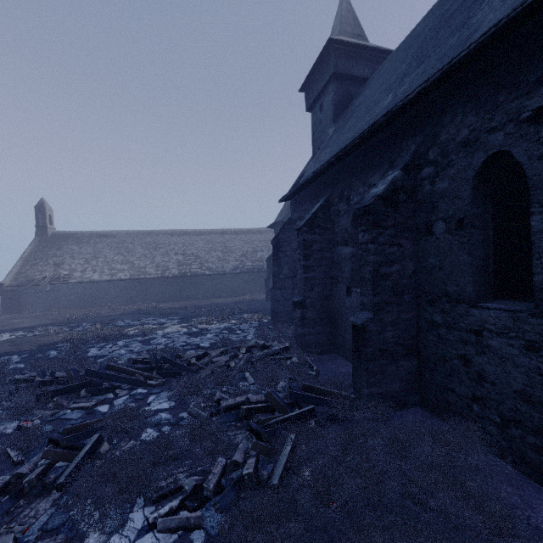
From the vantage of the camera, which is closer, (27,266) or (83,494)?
(83,494)

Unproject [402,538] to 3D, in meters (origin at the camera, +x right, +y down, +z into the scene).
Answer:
(1.64, 3.33, 3.39)

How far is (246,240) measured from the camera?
3803 cm

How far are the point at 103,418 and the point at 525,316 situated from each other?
869cm

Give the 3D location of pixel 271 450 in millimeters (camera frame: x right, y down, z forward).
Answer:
(8, 3184, 4840)

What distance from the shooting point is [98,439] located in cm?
540

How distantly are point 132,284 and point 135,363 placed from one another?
23258mm

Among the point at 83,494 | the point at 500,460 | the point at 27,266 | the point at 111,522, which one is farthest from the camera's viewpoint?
the point at 27,266

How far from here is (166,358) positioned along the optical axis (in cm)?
964

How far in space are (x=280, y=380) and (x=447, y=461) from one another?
4.23 metres

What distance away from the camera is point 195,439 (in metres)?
5.40

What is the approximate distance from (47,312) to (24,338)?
11.5 m

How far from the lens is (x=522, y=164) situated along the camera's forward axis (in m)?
4.28

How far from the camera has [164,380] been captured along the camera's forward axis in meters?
8.71

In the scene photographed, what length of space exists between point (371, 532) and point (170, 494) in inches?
122

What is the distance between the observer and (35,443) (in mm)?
5547

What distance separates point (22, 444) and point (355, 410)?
7.08 metres

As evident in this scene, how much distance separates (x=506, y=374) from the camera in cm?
465

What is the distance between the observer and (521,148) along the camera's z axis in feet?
14.0

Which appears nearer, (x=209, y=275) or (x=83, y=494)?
(x=83, y=494)

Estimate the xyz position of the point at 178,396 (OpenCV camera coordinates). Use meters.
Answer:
(-2.64, 3.55, 7.70)

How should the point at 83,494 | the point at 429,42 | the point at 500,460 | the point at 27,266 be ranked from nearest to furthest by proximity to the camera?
the point at 83,494 → the point at 500,460 → the point at 429,42 → the point at 27,266

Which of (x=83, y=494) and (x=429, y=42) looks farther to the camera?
(x=429, y=42)
